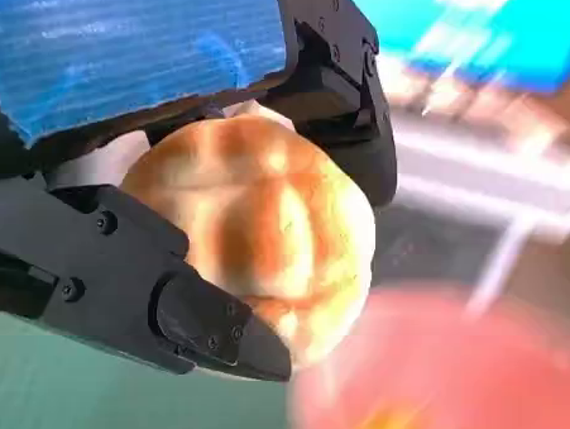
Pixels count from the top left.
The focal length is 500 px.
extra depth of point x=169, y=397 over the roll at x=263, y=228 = 0.202 metres
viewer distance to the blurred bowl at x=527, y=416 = 0.285 metres
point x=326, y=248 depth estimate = 0.137 metres
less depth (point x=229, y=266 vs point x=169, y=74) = point x=169, y=74
